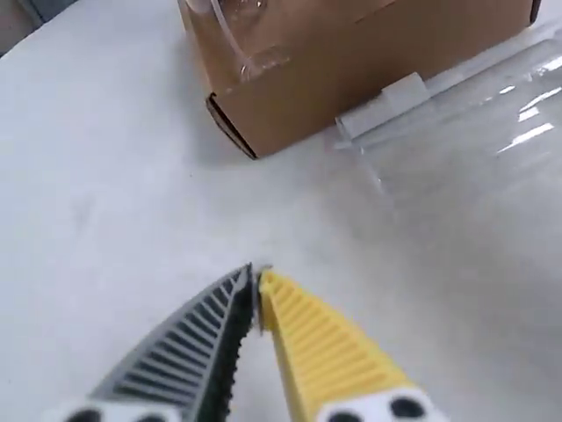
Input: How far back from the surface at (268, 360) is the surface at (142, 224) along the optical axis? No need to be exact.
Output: ~74 mm.
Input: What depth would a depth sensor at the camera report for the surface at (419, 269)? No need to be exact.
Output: ~176 mm.
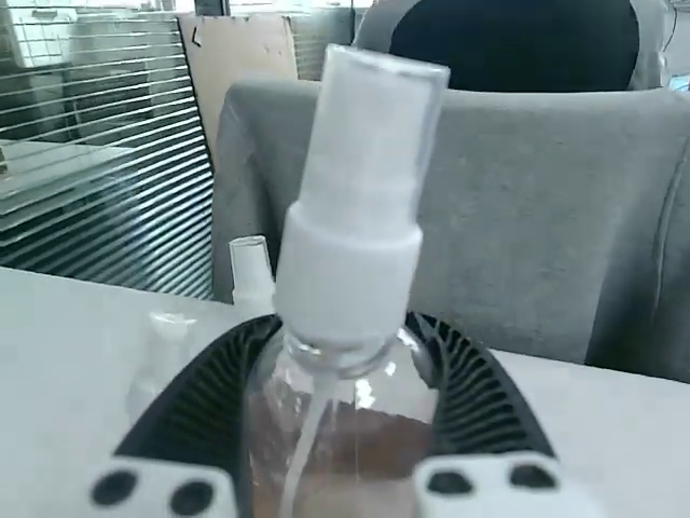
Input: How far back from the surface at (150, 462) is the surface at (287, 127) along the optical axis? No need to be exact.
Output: ~383 mm.
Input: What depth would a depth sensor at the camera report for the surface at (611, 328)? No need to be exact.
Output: ~448 mm.
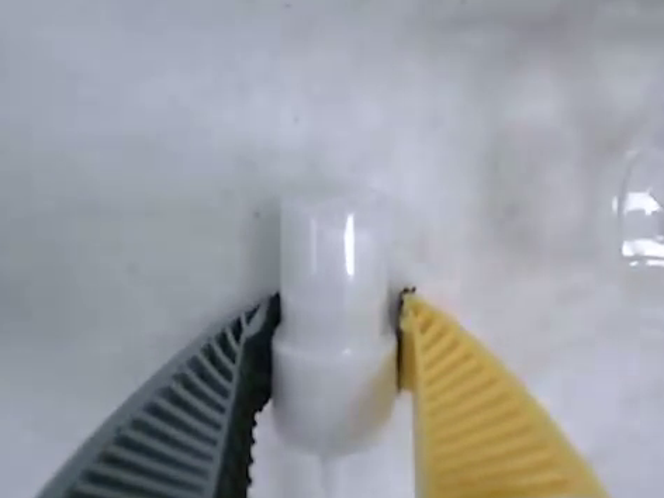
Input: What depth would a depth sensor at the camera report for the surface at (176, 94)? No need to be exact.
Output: ~123 mm.
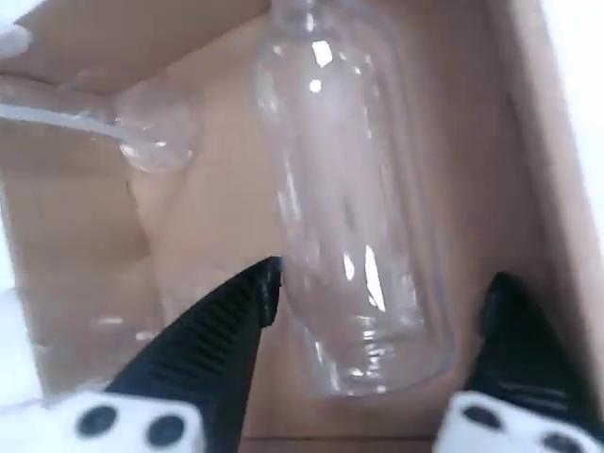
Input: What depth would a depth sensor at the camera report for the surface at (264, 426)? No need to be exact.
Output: ~166 mm.
